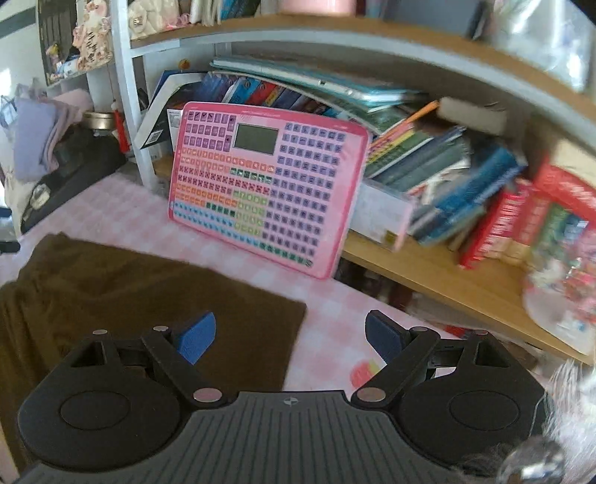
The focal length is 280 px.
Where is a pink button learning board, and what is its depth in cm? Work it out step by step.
Position in the image: (265, 180)
Endpoints: (249, 251), (279, 109)
Size in the image = √((279 − 249)² + (251 − 109)²) = 145 px
True size ≈ 20.5 cm
Distance = focal length × true size ÷ size in the image = 280 × 20.5 ÷ 145 = 39.6 cm
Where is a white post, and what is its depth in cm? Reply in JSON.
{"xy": [123, 56], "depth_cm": 34.8}
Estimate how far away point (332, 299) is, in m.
0.358
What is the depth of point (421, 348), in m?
0.077
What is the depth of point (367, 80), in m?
0.268
